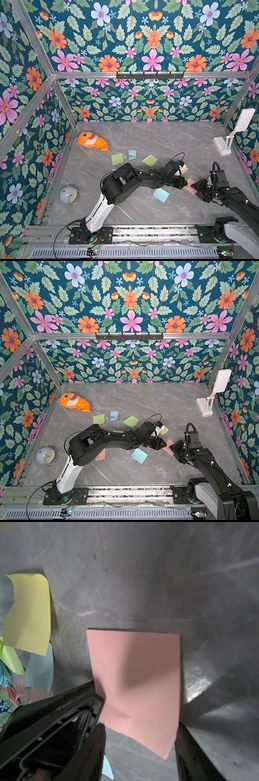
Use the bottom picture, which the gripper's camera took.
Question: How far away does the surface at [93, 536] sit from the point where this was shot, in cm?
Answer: Approx. 8.3 cm

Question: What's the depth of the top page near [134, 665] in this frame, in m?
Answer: Approx. 0.100 m

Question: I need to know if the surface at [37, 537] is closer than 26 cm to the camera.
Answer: Yes

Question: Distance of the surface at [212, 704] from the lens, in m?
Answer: Approx. 0.079 m

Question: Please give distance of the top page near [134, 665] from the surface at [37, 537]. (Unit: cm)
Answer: Approx. 11.8 cm

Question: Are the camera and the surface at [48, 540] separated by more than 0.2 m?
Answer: No

